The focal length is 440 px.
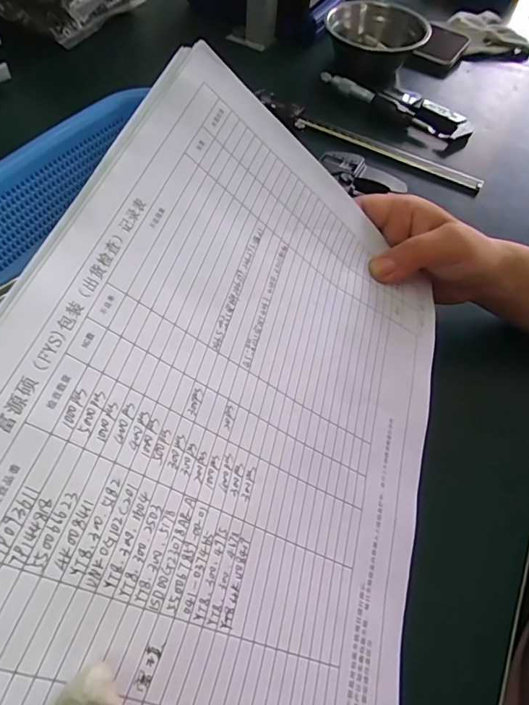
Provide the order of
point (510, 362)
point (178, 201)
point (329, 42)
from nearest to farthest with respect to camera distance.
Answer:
point (178, 201)
point (510, 362)
point (329, 42)

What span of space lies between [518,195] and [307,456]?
401 millimetres

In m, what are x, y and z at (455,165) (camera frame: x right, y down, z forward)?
(0.200, -0.197, 0.457)

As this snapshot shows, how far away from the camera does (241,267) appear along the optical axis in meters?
0.21

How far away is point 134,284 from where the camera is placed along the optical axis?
173mm

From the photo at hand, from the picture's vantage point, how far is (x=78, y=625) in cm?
13.4

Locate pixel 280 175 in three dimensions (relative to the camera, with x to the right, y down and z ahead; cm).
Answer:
(0.8, -9.9, 23.9)

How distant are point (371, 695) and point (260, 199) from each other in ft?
0.76

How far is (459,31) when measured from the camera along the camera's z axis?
555mm

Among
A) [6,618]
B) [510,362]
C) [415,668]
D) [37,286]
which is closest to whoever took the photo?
[6,618]

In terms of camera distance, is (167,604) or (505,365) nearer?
(167,604)

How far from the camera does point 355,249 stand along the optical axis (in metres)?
0.27

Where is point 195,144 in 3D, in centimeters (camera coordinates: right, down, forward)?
(-3.4, -10.2, 20.6)

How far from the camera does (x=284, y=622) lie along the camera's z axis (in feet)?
0.58

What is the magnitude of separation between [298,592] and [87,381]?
0.12 metres

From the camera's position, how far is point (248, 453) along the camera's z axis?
0.610ft

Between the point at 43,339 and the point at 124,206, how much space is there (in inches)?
2.68

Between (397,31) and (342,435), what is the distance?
0.57m

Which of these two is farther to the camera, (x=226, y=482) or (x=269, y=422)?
(x=269, y=422)

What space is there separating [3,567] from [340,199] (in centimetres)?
24.4

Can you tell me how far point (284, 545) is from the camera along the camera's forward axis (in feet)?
0.61

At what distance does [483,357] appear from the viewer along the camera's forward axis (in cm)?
36.7

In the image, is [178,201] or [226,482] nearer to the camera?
[226,482]
